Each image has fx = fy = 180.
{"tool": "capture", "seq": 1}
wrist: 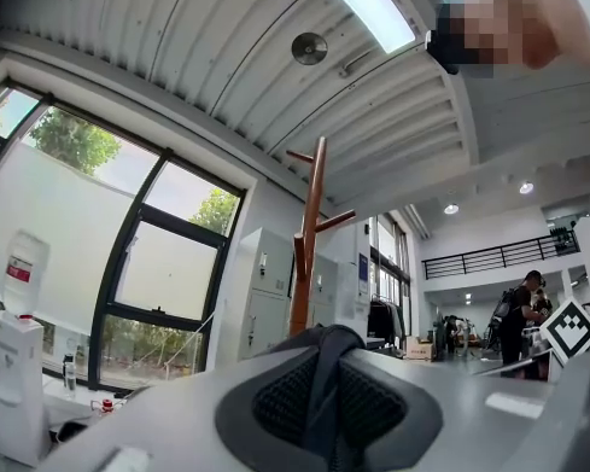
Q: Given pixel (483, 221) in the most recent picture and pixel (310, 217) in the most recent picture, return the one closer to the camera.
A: That's pixel (310, 217) in the most recent picture.
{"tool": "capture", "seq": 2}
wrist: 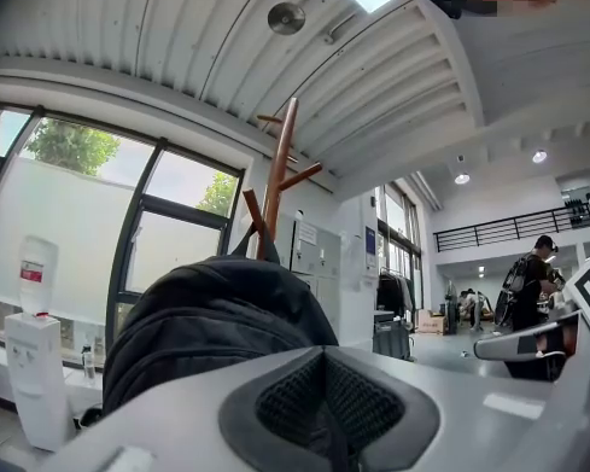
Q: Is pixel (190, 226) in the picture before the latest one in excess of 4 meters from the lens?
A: no
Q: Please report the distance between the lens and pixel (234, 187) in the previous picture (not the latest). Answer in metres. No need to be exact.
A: Roughly 2.2 meters from the viewpoint.
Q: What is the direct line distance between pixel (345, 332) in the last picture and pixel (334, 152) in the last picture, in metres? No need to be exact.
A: They're about 2.1 meters apart.
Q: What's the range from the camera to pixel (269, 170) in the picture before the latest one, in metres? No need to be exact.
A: 2.1 meters or so.
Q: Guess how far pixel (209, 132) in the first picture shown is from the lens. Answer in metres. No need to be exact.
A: 1.6 meters.
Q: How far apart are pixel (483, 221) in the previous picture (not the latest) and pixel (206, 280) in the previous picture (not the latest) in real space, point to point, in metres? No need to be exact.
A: 9.0 meters
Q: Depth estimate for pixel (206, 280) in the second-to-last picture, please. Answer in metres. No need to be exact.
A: Looks like 1.7 meters.
